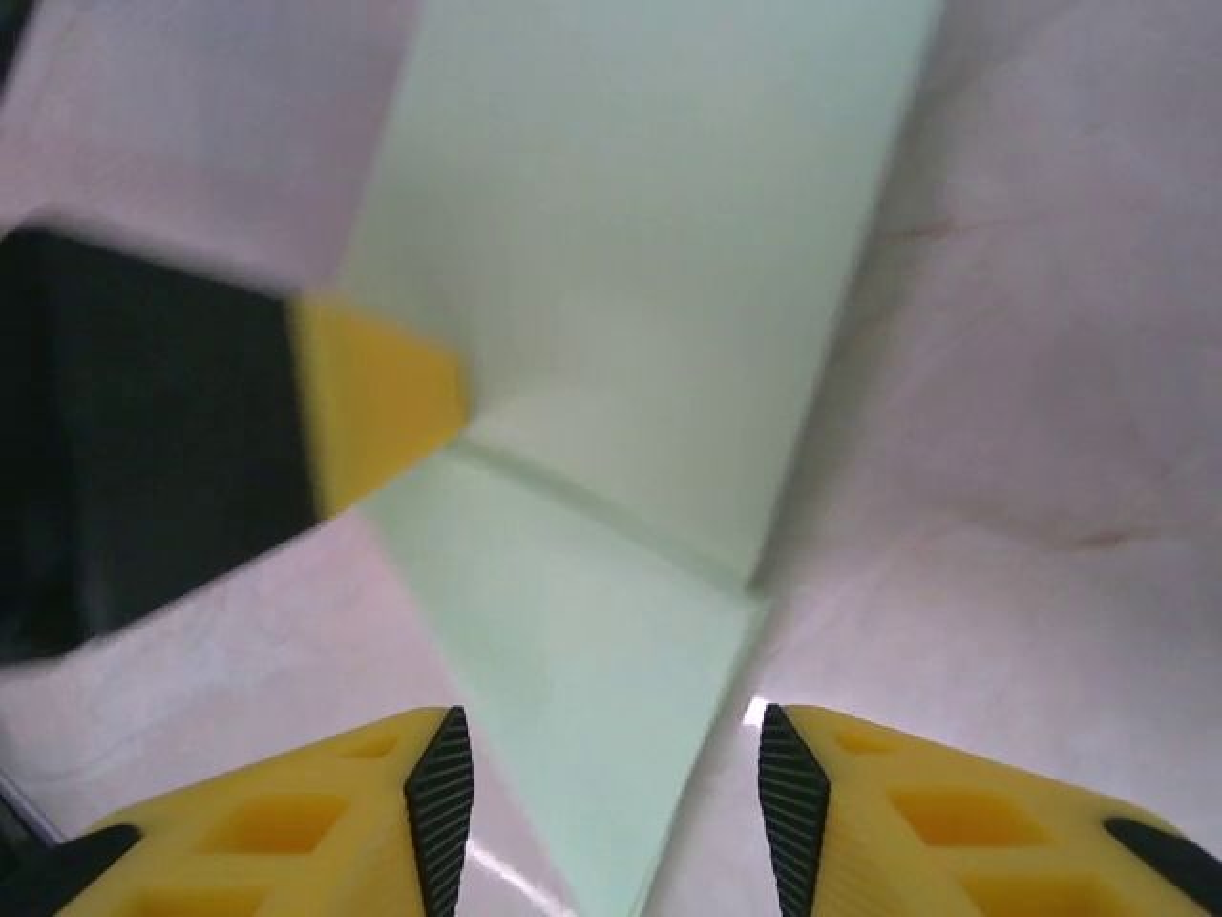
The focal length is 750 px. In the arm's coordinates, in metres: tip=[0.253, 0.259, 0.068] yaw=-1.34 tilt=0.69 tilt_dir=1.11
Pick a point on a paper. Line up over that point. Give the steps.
Paper: pixel (631, 287)
Going straight down, the gripper lands at: (778, 633)
Error right in the picture ≈ -0.026 m
Error up in the picture ≈ 0.066 m
Picture right, in the arm's axes = (cos(yaw), sin(yaw)) = (cos(-1.34), sin(-1.34)) = (0.229, -0.973)
Picture up, in the arm's axes = (-sin(yaw), cos(yaw)) = (0.973, 0.229)
Move = error right * picture right + error up * picture up = -0.026 * (0.229, -0.973) + 0.066 * (0.973, 0.229) = (0.058, 0.040) m
Target = tip + move = (0.253, 0.259) + (0.058, 0.040) = (0.311, 0.299) m
Length of the move = sqrt(0.058^2 + 0.040^2) = 0.070 m
Lined up before the move (within 0.02 m)? 0.070 >= 0.02, so no
